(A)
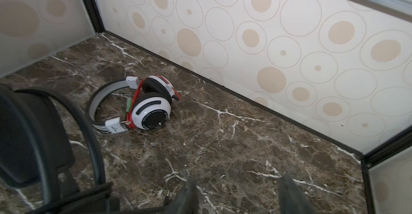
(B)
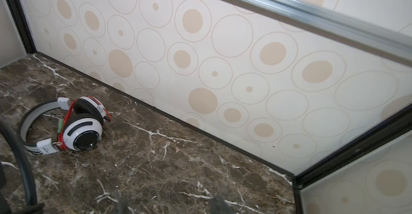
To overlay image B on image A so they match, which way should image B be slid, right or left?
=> right
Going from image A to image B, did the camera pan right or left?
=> right
